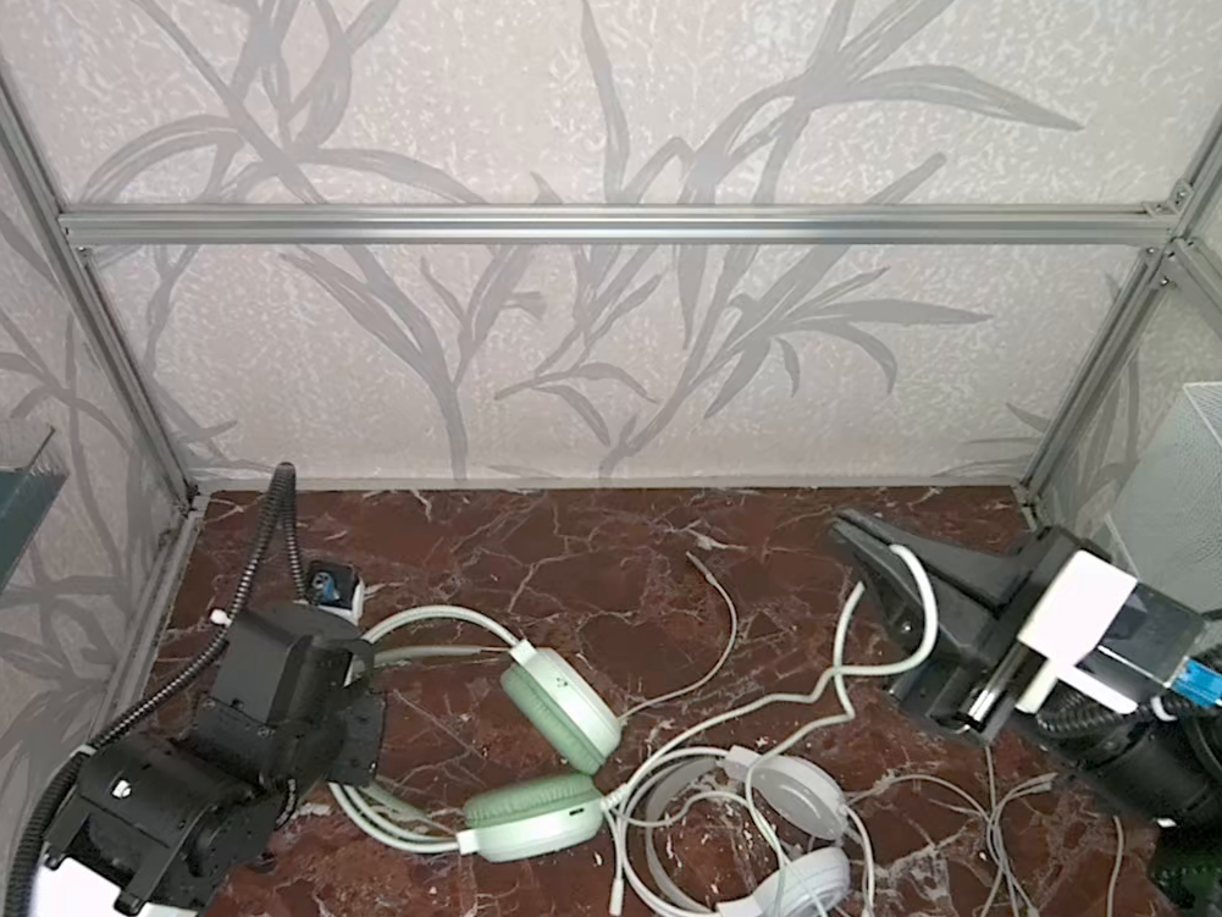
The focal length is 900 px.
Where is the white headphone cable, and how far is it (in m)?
(943, 879), 0.893 m
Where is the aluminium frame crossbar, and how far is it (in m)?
(1090, 226), 0.965 m
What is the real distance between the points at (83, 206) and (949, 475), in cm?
113.8
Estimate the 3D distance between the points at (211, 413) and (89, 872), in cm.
86.5
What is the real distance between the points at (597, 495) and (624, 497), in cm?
4.0
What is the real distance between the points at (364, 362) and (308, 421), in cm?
13.8
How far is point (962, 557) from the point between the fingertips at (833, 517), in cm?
5.7
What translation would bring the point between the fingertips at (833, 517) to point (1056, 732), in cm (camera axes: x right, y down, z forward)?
9.5, 9.5, -1.2
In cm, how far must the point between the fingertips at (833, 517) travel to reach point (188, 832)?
33.3
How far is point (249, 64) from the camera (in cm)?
85.9
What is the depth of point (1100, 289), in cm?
105.3
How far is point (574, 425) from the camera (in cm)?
120.9
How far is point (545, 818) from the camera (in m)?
0.633
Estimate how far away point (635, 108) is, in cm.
89.4
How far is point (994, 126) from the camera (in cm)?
91.1
